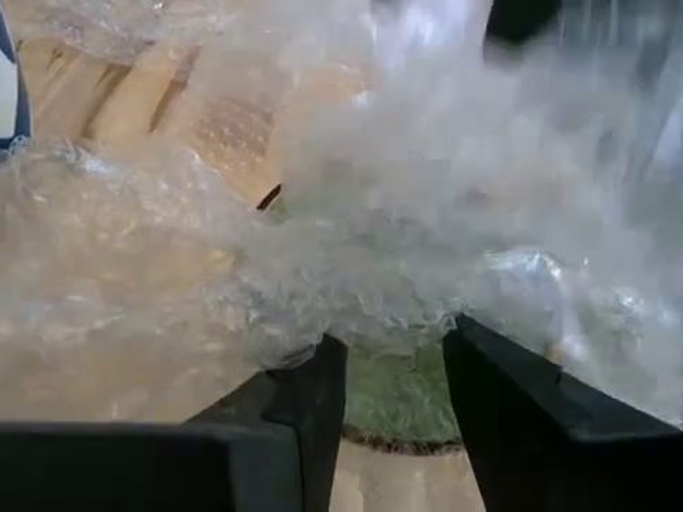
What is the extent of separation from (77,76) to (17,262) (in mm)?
130

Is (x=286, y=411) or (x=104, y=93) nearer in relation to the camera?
(x=286, y=411)

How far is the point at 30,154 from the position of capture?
22.9 centimetres

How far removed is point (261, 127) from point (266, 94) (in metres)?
0.03

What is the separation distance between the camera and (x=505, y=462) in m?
0.07

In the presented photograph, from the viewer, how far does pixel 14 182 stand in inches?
8.66

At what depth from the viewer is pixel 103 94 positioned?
0.27 meters

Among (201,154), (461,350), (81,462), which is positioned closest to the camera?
(81,462)

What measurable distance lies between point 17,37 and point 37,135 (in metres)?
0.09

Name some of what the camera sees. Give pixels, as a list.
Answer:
- bubble wrap [353, 270]

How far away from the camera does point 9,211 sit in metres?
0.21

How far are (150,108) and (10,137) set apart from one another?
0.253 ft

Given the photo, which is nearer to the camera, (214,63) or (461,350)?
(461,350)

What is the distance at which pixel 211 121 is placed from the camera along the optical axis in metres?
0.28

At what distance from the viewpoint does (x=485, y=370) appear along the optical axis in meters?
0.08

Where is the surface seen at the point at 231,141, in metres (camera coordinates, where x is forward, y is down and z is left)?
(0.275, -0.068, 0.066)

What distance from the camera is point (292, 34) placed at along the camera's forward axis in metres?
0.33

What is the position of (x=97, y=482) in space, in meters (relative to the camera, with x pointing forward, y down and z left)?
(0.038, 0.019, 0.020)
